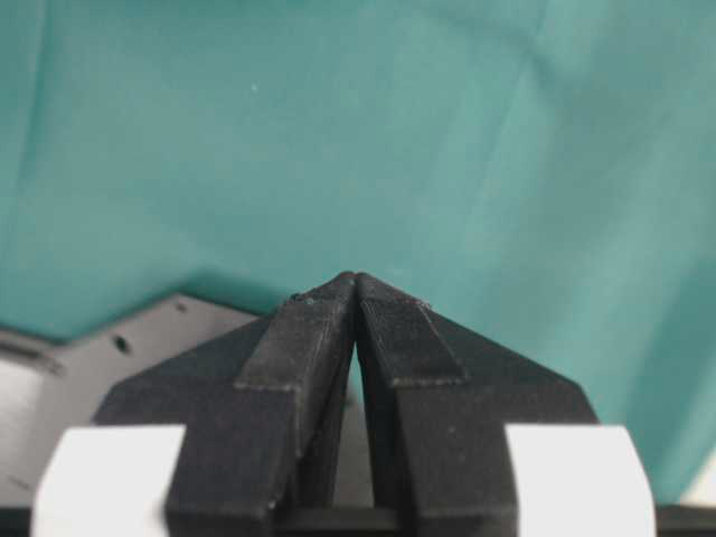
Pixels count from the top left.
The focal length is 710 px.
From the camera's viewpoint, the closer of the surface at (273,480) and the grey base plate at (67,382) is the surface at (273,480).
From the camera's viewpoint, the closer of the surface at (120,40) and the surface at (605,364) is the surface at (120,40).
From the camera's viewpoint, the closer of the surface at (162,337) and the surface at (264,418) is the surface at (264,418).
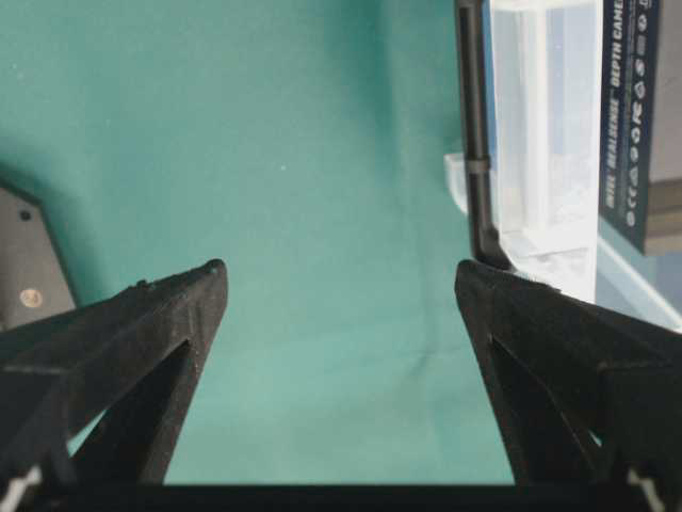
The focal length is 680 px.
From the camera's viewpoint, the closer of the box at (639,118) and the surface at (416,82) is the box at (639,118).
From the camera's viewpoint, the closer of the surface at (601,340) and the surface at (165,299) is the surface at (601,340).
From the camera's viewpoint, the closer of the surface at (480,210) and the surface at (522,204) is the surface at (522,204).
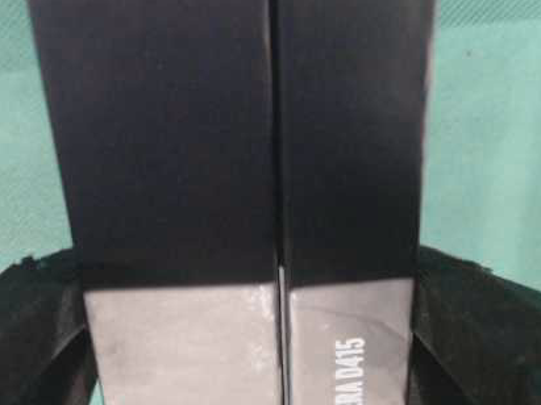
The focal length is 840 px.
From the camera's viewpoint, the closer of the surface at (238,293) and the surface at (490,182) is the surface at (238,293).
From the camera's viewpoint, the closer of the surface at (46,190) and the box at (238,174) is the box at (238,174).
